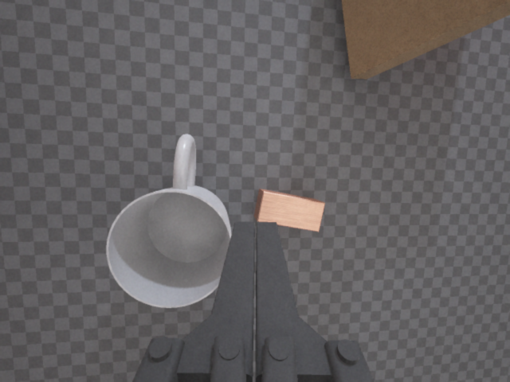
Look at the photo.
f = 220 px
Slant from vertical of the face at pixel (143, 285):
1 deg
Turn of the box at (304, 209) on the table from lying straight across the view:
11 deg
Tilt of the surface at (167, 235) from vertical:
90 deg
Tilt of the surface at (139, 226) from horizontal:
88 deg
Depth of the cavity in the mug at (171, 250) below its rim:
7 centimeters
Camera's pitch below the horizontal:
81 deg
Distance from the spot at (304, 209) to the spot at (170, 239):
13 centimeters
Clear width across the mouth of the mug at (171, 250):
8 centimeters
